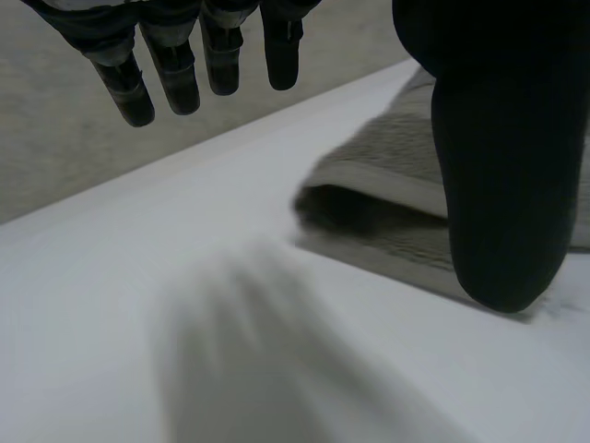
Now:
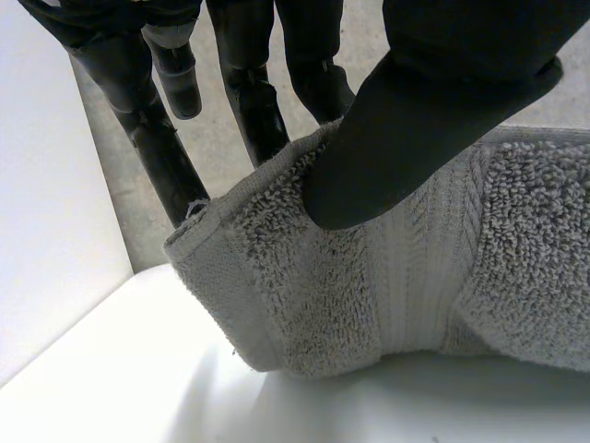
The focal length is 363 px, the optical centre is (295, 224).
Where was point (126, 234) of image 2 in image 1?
out of view
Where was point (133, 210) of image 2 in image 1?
out of view
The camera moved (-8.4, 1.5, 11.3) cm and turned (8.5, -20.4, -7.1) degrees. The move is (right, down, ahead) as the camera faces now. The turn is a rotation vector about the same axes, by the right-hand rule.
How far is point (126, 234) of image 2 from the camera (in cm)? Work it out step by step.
In image 1: out of view, so can't triangulate
Estimated depth ≈ 61.9 cm
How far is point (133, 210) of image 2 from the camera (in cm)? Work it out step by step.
In image 1: out of view, so can't triangulate
Estimated depth ≈ 61.2 cm
